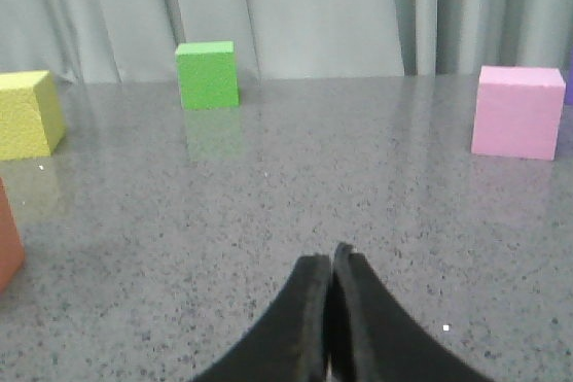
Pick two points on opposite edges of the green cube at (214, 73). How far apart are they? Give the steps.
True size ~ 5.9 cm
Edge pixels: (179, 77), (236, 72)
Apparent size = sqrt((236 - 179)**2 + (77 - 72)**2) = 57 px
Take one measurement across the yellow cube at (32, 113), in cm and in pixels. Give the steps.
True size ~ 7.9 cm
Edge pixels: (32, 71), (32, 157)
Apparent size = 157 - 71 = 86 px
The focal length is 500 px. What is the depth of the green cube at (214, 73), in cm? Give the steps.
Distance = focal length * true size / apparent size = 500 * 5.9 / 57 = 51.8 cm
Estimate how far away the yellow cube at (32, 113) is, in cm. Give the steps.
Distance = focal length * true size / apparent size = 500 * 7.9 / 86 = 45.9 cm
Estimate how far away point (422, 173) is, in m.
0.387
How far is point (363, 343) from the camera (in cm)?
7.9
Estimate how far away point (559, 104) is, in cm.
38.2
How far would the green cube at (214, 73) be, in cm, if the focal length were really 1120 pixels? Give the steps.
Distance = focal length * true size / apparent size = 1120 * 5.9 / 57 = 115.9 cm
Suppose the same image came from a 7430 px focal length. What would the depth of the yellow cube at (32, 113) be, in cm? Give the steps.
Distance = focal length * true size / apparent size = 7430 * 7.9 / 86 = 682.5 cm
